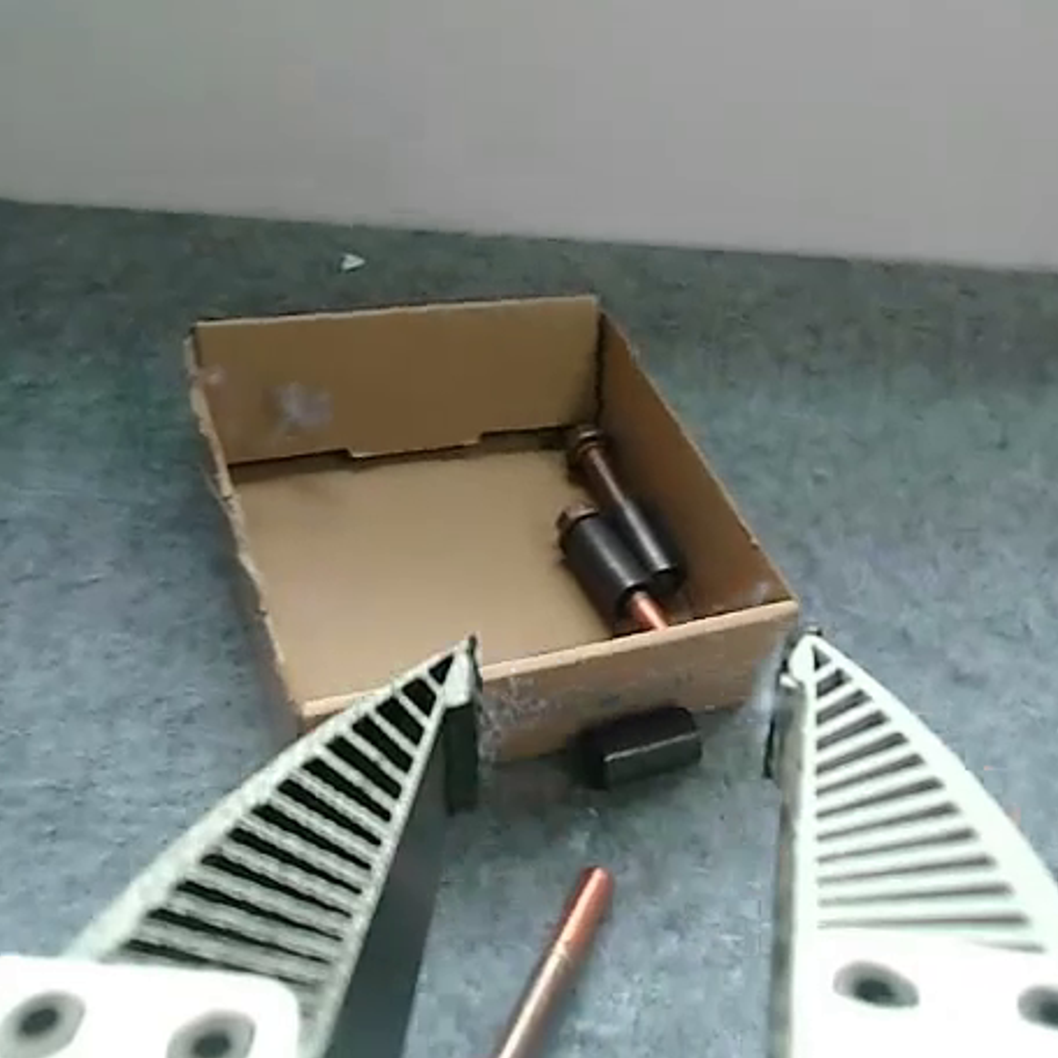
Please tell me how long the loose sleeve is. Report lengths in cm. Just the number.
3.7

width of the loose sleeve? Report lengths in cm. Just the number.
1.8

